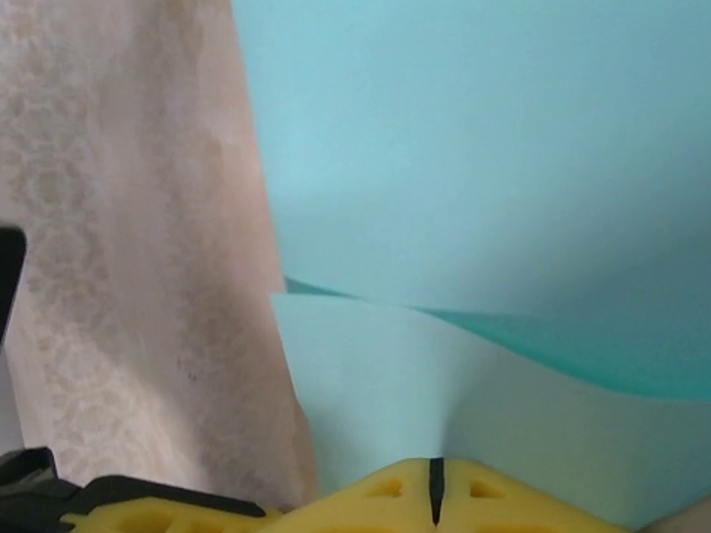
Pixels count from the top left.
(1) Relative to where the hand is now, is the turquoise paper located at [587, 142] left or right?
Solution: To line up with the turquoise paper located at [587, 142], the gripper must shift right.
